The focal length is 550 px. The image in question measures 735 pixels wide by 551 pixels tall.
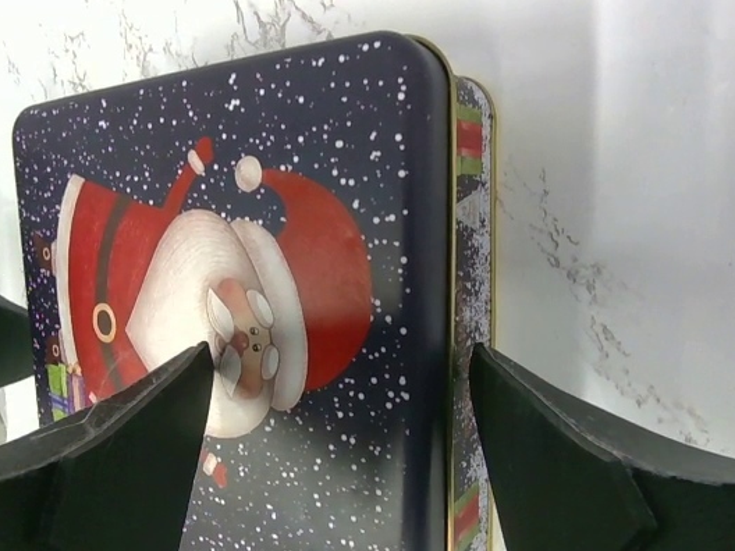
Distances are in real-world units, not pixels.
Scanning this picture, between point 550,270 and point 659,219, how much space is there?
31 mm

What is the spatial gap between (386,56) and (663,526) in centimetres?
9.8

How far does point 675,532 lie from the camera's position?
2.25 inches

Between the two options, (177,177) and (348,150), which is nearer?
(348,150)

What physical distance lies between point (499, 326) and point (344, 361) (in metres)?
0.063

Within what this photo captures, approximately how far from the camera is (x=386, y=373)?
0.406 feet

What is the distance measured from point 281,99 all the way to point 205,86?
26 millimetres

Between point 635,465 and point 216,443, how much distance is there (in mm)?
116

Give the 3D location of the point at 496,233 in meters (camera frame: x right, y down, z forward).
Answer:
(0.039, -0.013, 0.168)

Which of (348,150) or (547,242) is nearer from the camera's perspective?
(348,150)

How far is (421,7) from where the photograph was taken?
17.5 centimetres

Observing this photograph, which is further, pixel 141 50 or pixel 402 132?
pixel 141 50

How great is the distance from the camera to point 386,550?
0.421ft

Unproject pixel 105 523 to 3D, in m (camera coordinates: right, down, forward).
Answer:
(-0.041, 0.039, 0.083)

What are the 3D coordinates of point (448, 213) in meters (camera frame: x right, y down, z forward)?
(0.018, -0.014, 0.123)

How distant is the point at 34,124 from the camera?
0.183 metres

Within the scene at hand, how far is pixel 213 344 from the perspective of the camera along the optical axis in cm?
14.9

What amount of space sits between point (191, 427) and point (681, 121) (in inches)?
5.60

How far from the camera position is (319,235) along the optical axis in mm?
128

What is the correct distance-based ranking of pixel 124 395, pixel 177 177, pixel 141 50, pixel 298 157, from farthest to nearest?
pixel 141 50
pixel 177 177
pixel 298 157
pixel 124 395

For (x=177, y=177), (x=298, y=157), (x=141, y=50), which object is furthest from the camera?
(x=141, y=50)

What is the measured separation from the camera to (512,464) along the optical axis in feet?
0.370

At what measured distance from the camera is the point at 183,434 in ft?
0.400
